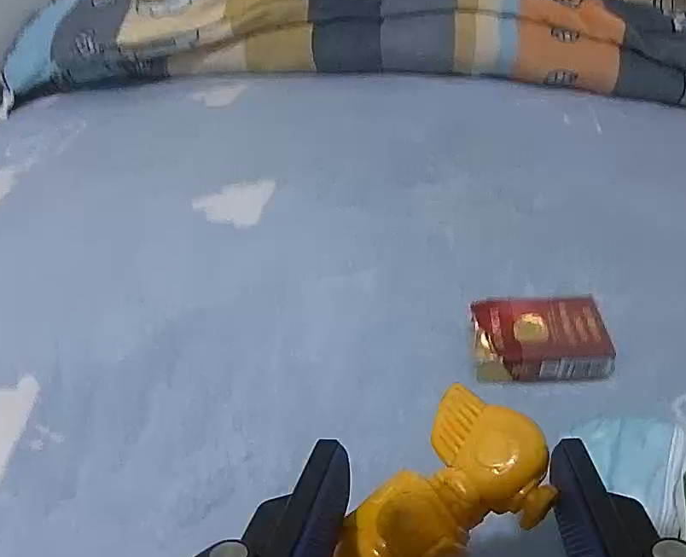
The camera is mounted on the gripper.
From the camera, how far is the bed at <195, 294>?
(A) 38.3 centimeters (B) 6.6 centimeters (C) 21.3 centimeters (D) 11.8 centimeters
A
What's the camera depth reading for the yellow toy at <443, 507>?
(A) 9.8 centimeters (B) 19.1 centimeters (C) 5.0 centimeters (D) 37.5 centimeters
A
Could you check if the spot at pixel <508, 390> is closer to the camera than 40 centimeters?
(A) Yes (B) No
A
